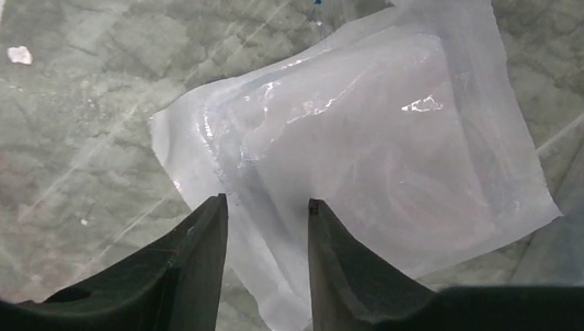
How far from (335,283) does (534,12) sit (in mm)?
114

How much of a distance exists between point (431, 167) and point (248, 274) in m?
0.074

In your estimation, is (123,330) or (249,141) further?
(249,141)

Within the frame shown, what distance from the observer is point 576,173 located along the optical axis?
16.6 cm

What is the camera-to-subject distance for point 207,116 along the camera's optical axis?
0.487ft

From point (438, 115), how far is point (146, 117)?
9.2 centimetres

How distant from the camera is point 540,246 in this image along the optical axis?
0.577ft

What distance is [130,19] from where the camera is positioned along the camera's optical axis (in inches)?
5.56

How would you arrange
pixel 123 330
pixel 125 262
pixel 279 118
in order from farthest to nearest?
pixel 279 118 → pixel 125 262 → pixel 123 330

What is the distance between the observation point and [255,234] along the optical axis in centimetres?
16.5

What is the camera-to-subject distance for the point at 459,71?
140mm

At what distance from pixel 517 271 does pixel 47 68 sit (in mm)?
180

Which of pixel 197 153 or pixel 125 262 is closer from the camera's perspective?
pixel 125 262

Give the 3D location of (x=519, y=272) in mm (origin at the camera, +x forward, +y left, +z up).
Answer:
(182, -86, -40)

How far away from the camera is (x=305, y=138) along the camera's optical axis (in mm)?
144

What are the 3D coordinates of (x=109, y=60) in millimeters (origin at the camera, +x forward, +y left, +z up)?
(146, 57, 33)

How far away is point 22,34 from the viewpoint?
0.142m
